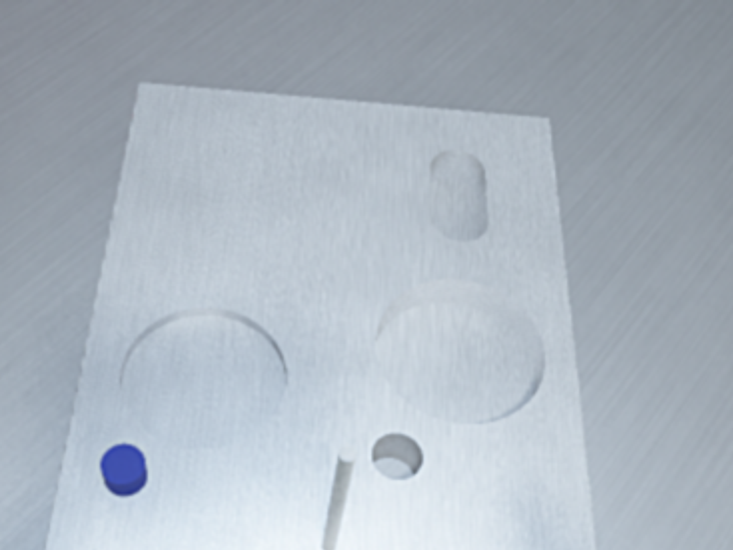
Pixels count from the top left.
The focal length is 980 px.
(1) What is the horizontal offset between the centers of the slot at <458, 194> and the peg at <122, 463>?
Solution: 0.150 meters.
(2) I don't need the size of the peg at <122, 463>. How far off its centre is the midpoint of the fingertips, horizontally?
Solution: 0.106 meters.
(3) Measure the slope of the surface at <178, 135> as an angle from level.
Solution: 0 degrees.
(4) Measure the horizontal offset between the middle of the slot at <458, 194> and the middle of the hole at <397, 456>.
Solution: 0.105 meters.
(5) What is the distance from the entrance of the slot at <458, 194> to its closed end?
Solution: 0.015 meters.
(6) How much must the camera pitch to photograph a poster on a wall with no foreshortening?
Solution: 52 degrees.
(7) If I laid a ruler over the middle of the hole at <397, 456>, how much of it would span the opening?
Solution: 0.015 meters.
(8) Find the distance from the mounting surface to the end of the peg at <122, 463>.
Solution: 0.008 meters.
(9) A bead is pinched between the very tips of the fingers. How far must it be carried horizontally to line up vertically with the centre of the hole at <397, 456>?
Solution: 0.103 meters.
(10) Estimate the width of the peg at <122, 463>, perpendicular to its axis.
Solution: 0.012 meters.
